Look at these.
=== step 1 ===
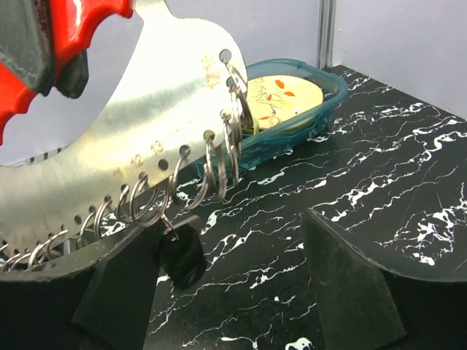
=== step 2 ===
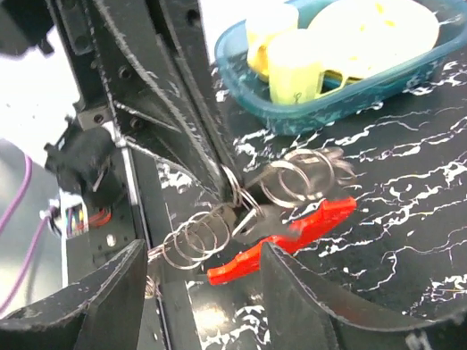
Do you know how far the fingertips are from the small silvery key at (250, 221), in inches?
roughly 1.0 inches
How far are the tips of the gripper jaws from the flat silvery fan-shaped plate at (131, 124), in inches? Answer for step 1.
roughly 2.8 inches
